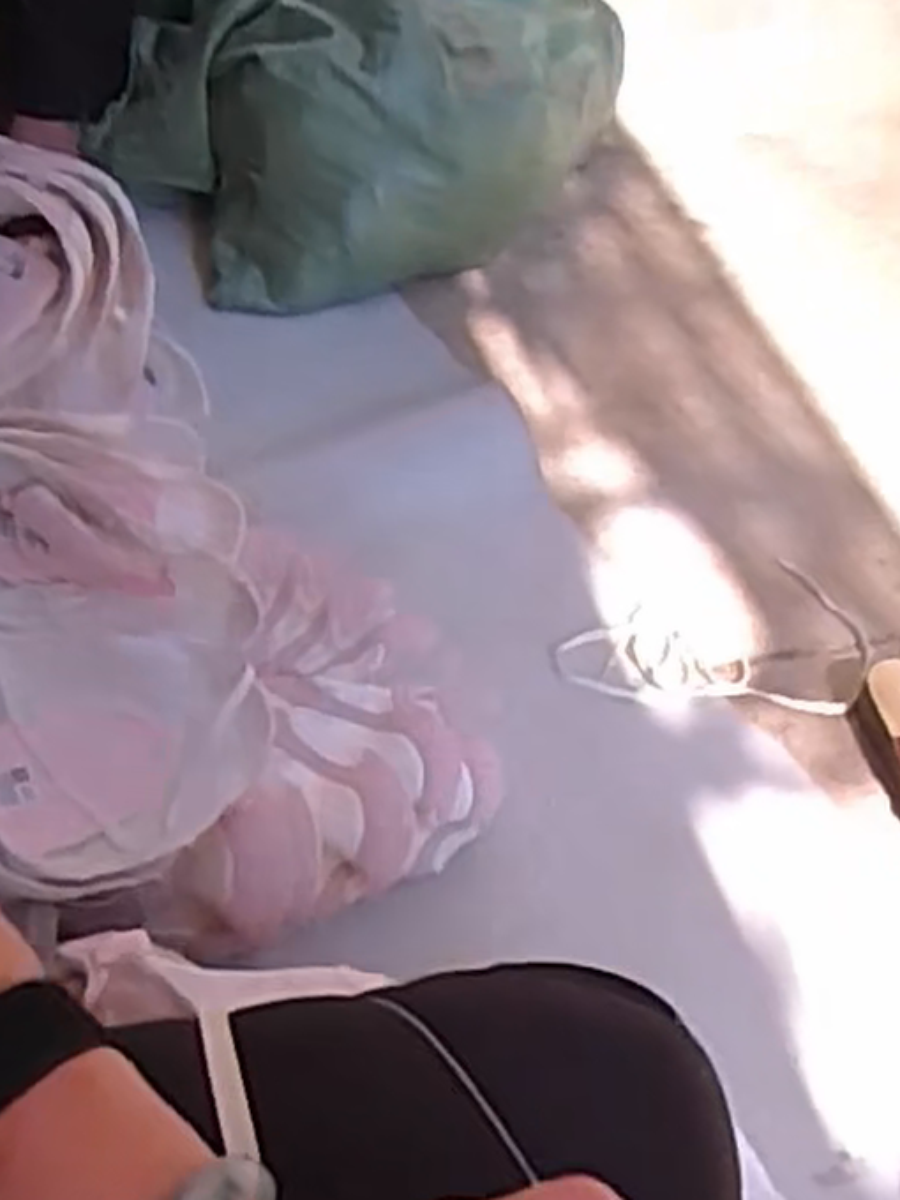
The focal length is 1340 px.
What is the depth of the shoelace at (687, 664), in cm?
109.7
